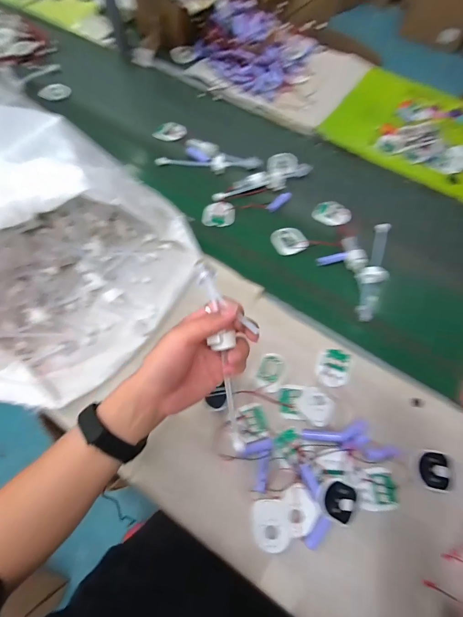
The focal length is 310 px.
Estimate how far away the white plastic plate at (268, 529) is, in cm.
38.7
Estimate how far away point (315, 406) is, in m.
0.43
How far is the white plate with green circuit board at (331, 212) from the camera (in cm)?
61.1
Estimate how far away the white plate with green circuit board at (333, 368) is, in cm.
46.7
